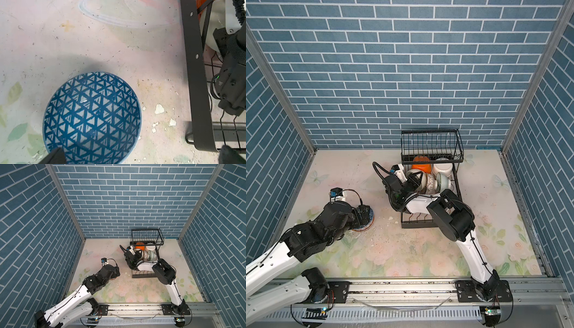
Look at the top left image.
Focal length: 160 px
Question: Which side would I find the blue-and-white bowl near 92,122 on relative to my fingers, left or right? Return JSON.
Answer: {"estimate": "left"}

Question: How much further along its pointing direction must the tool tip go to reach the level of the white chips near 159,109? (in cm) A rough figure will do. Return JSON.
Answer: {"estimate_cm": 17}

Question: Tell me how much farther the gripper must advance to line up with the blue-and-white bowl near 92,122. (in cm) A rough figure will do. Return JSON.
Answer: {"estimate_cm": 11}

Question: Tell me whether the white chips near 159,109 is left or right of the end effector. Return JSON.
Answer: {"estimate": "right"}

